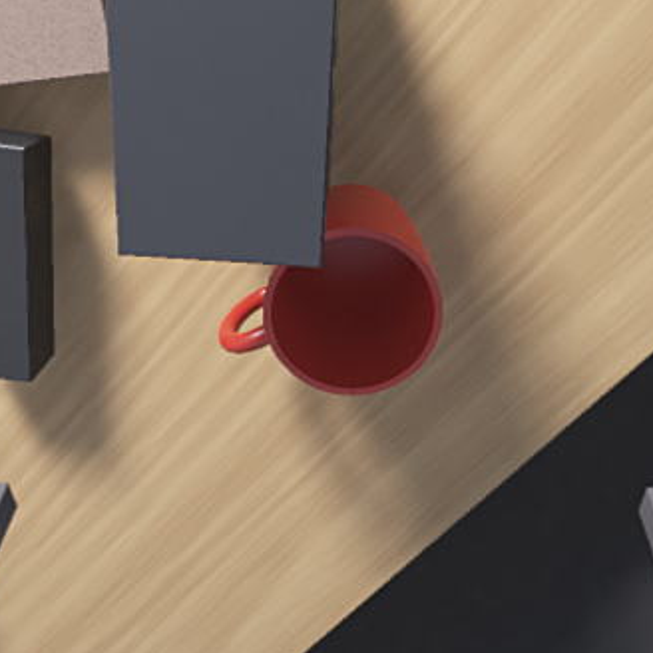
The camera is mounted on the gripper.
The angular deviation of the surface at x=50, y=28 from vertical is 90°.
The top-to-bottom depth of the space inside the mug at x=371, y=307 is 98 millimeters.
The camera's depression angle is 67°.
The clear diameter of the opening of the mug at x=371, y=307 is 73 millimeters.
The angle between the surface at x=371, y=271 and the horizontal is 0°.
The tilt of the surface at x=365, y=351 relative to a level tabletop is 89°.
